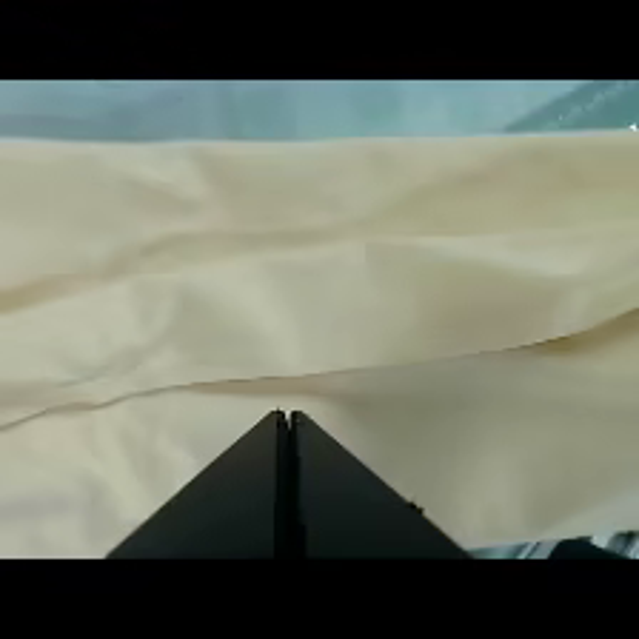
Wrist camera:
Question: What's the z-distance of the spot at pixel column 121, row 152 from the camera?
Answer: about 26.0 cm

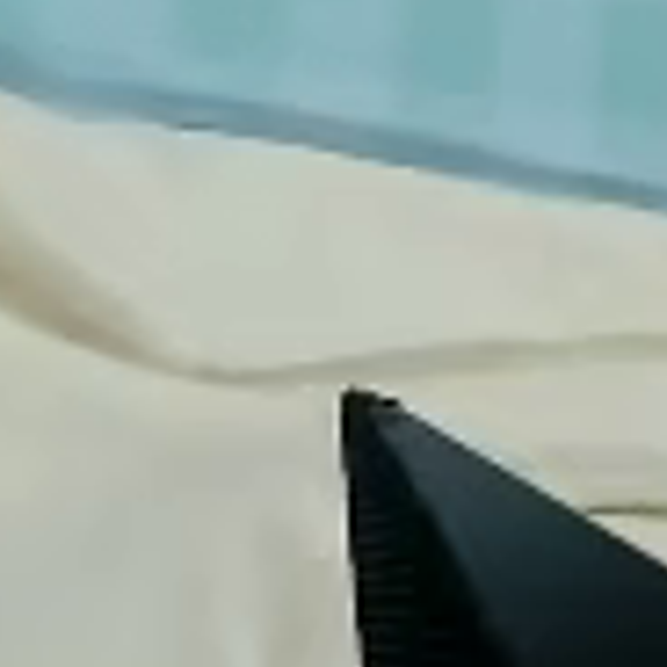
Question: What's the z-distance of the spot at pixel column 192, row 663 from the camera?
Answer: about 46.5 cm

